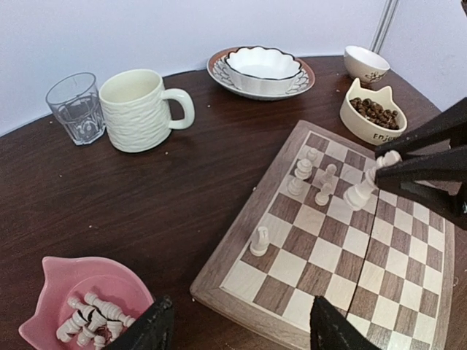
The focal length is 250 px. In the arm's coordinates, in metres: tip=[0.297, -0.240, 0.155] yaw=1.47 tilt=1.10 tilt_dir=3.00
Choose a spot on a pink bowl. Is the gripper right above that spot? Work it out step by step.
Pink bowl: at (101, 276)
Going straight down, the gripper lands at: (230, 331)
Offset right in the image ~ -0.136 m
Offset up in the image ~ 0.039 m
Image right, in the arm's axes = (cos(yaw), sin(yaw)) = (cos(1.47), sin(1.47)) = (0.101, 0.995)
Image up, in the arm's axes = (-sin(yaw), cos(yaw)) = (-0.995, 0.101)
Move = offset right * image right + offset up * image up = -0.136 * (0.101, 0.995) + 0.039 * (-0.995, 0.101) = (-0.053, -0.131) m
New position = tip + move = (0.297, -0.240) + (-0.053, -0.131) = (0.244, -0.371) m
Distance to move = sqrt((-0.053)**2 + (-0.131)**2) = 0.141 m
Lined up (within 0.02 m)? 0.141 >= 0.02, so no
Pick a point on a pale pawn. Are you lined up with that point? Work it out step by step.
Pale pawn: at (260, 240)
Going straight down, the gripper lands at: (230, 331)
Offset right in the image ~ 0.021 m
Offset up in the image ~ 0.071 m
Image right, in the arm's axes = (cos(yaw), sin(yaw)) = (cos(1.47), sin(1.47)) = (0.101, 0.995)
Image up, in the arm's axes = (-sin(yaw), cos(yaw)) = (-0.995, 0.101)
Move = offset right * image right + offset up * image up = 0.021 * (0.101, 0.995) + 0.071 * (-0.995, 0.101) = (-0.069, 0.028) m
New position = tip + move = (0.297, -0.240) + (-0.069, 0.028) = (0.228, -0.212) m
Distance to move = sqrt((-0.069)**2 + 0.028**2) = 0.074 m
Lined up (within 0.02 m)? 0.074 >= 0.02, so no
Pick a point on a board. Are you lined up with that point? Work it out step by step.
Board: at (380, 259)
Going straight down, the gripper lands at: (230, 331)
Offset right in the image ~ 0.162 m
Offset up in the image ~ 0.063 m
Image right, in the arm's axes = (cos(yaw), sin(yaw)) = (cos(1.47), sin(1.47)) = (0.101, 0.995)
Image up, in the arm's axes = (-sin(yaw), cos(yaw)) = (-0.995, 0.101)
Move = offset right * image right + offset up * image up = 0.162 * (0.101, 0.995) + 0.063 * (-0.995, 0.101) = (-0.046, 0.168) m
New position = tip + move = (0.297, -0.240) + (-0.046, 0.168) = (0.251, -0.072) m
Distance to move = sqrt((-0.046)**2 + 0.168**2) = 0.174 m
Lined up (within 0.02 m)? 0.174 >= 0.02, so no
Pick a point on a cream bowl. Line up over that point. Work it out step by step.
Cream bowl: at (362, 127)
Going straight down, the gripper lands at: (230, 331)
Offset right in the image ~ 0.210 m
Offset up in the image ~ 0.287 m
Image right, in the arm's axes = (cos(yaw), sin(yaw)) = (cos(1.47), sin(1.47)) = (0.101, 0.995)
Image up, in the arm's axes = (-sin(yaw), cos(yaw)) = (-0.995, 0.101)
Move = offset right * image right + offset up * image up = 0.210 * (0.101, 0.995) + 0.287 * (-0.995, 0.101) = (-0.264, 0.238) m
New position = tip + move = (0.297, -0.240) + (-0.264, 0.238) = (0.033, -0.002) m
Distance to move = sqrt((-0.264)**2 + 0.238**2) = 0.355 m
Lined up already (within 0.02 m)? 0.355 >= 0.02, so no
